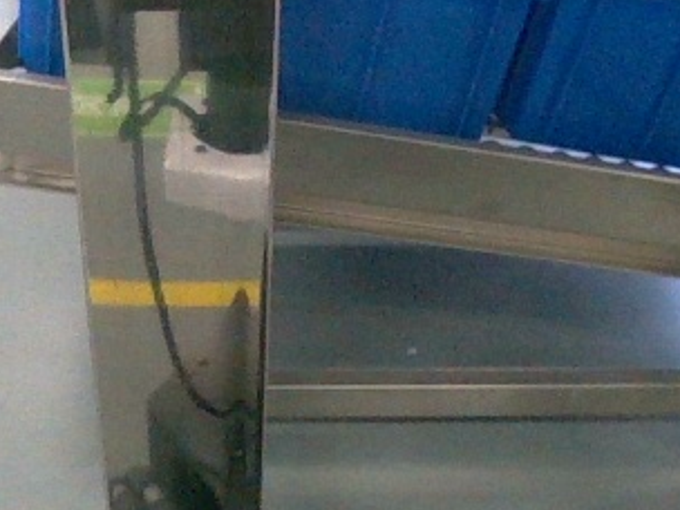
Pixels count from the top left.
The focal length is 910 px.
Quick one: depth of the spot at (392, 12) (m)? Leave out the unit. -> 0.818
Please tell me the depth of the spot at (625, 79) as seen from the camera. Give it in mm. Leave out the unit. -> 890
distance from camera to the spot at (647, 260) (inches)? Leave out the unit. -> 37.3
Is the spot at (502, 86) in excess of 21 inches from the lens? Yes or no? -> Yes
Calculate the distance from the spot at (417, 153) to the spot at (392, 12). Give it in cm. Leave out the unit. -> 12.9
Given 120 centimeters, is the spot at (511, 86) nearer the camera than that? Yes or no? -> Yes
